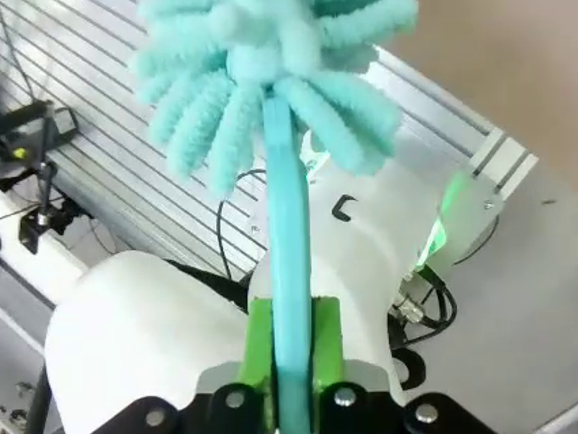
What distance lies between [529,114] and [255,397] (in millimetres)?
318

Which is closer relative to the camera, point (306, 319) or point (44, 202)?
point (306, 319)

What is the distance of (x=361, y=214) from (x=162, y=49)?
32.2cm

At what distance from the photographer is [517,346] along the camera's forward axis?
1.346 m

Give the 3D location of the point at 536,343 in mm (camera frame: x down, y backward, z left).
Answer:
(385, -1317, -742)

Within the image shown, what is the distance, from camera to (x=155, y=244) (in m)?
0.747

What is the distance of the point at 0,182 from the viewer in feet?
2.521

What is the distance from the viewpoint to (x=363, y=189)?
45.4 cm

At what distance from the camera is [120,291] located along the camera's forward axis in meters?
0.230

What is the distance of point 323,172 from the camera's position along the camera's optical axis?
486 millimetres

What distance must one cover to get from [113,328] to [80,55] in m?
0.558

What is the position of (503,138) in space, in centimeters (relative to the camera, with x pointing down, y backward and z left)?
(-8.1, -47.6, -22.5)

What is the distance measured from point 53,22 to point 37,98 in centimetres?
14.1

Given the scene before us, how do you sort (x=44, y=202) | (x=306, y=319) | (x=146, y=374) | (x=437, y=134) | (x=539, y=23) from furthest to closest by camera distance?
(x=44, y=202) → (x=437, y=134) → (x=539, y=23) → (x=146, y=374) → (x=306, y=319)

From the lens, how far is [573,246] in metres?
1.144

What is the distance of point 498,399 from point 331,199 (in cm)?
137.6

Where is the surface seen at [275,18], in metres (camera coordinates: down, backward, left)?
(-0.043, -0.100, 0.003)

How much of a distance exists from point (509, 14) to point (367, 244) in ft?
0.685

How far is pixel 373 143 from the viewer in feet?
0.371

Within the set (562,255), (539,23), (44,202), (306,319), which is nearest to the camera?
(306,319)

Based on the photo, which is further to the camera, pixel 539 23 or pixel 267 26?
pixel 539 23

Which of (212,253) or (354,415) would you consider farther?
(212,253)

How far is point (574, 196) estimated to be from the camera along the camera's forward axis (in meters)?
1.083
